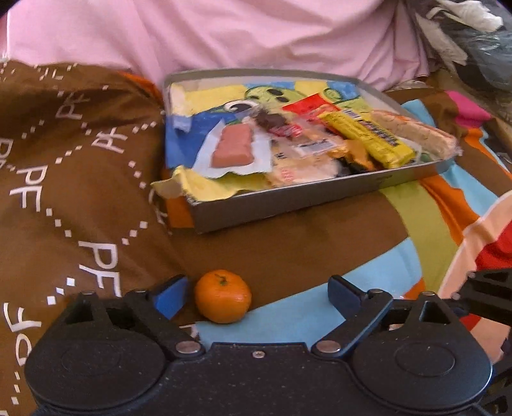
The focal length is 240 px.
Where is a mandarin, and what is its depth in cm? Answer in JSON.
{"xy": [222, 296], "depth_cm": 13.8}
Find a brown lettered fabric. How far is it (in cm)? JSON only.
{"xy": [63, 160], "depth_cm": 11.2}
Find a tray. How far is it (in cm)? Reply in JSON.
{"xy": [288, 195], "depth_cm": 16.6}
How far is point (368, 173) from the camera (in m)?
0.175
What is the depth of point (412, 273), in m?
0.174
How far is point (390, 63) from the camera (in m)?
0.380
